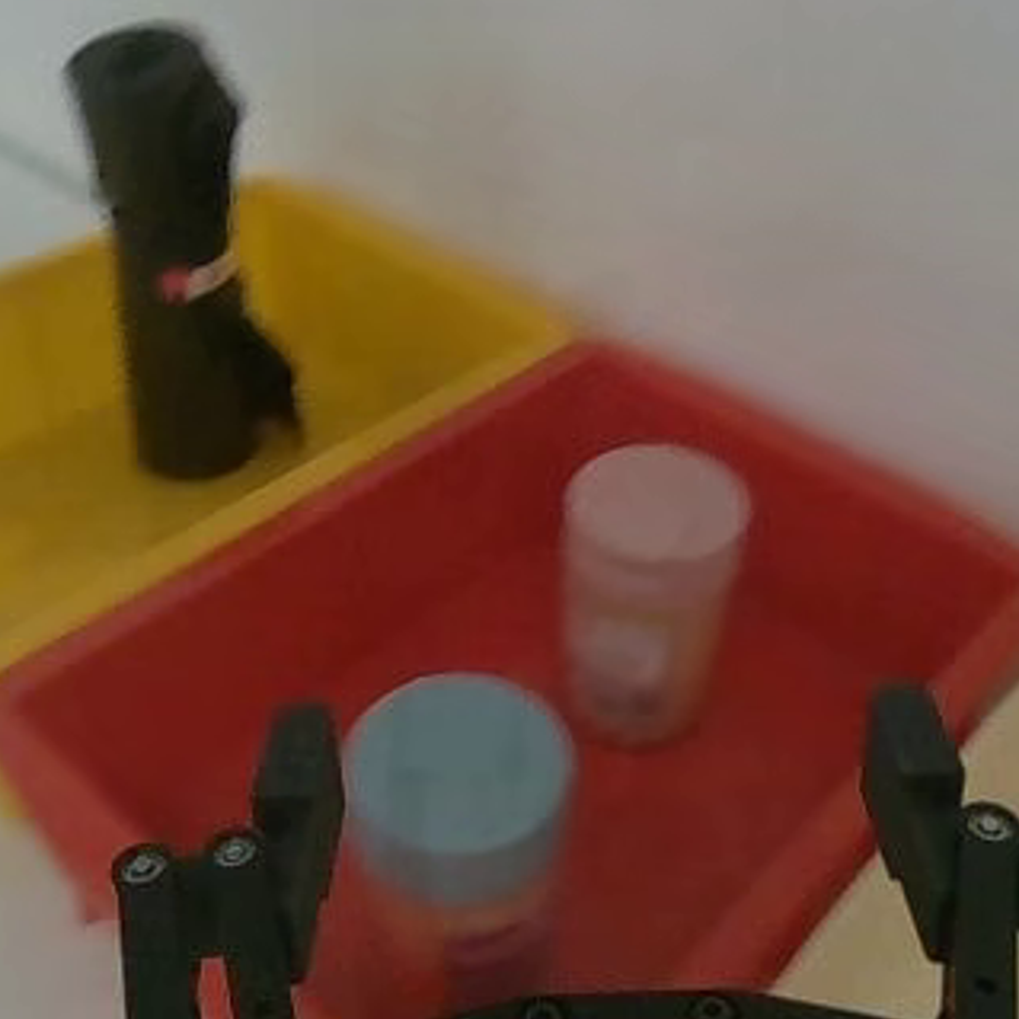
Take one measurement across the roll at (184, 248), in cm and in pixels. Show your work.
True span ≈ 16.1 cm
Edge pixels: (143, 27), (226, 473)
Apparent span = √((226 − 143)² + (473 − 27)²) = 454 px
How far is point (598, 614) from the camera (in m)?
0.353
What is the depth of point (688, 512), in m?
0.347
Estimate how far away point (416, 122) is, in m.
0.486
